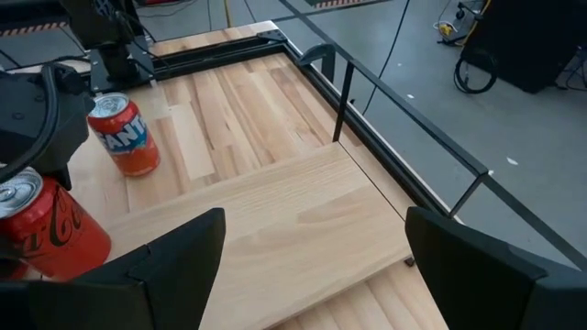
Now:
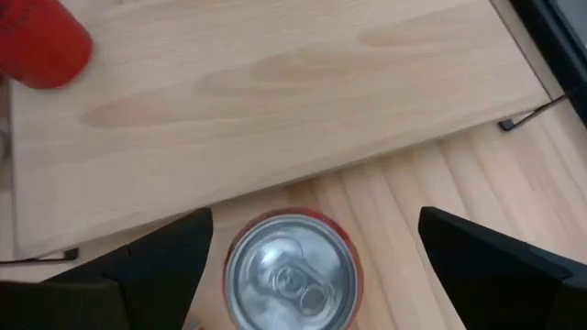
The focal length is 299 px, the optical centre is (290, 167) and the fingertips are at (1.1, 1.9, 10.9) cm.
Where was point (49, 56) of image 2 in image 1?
[84, 259]
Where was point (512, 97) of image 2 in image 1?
[403, 245]
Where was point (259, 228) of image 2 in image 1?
out of view
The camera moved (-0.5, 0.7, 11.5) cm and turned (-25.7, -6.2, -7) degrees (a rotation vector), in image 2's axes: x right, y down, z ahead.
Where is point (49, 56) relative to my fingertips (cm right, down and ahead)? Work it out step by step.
In image 1: (84, 259)
Lens distortion: small
Corrected for the turn = (84, 259) rotated by (25.7, 6.2, 7) degrees = (131, 99)
Parallax in x = 131 - 49 = 82 px
Pixels from centre = 131 - 290 = -159 px
Depth = (focal length × move right - pixels from centre × move ahead) / parallax = (299 × (-0.5) - (-159) × 11.5) / 82 = (-149.5 - (-1828.5)) / 82 = 1679 / 82 = 20.5 cm
Right of the camera ≈ -16.8 cm
Down from the camera ≈ -7.7 cm
From the fingertips = (right, down, depth) - fingertips = (-16.8, -7.7, 20.5) - (1.1, 1.9, 10.9) = (-17.9, -9.6, 9.6) cm
Would closing now pinch that exact spot? no
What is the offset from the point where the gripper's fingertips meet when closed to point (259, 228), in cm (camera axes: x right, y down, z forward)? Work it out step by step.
In image 1: out of view, so can't triangulate
Estimated depth ≈ 13.1 cm
Right of the camera = (x - centre x) × depth / focal length = (259 - 290) × 13.1 / 299 = -1.4 cm
Down from the camera = (y - centre y) × depth / focal length = (228 - 167) × 13.1 / 299 = 2.7 cm
From the fingertips = (right, down, depth) - fingertips = (-1.4, 2.7, 13.1) - (1.1, 1.9, 10.9) = (-2.5, 0.8, 2.2) cm
Would closing now pinch that exact spot? no
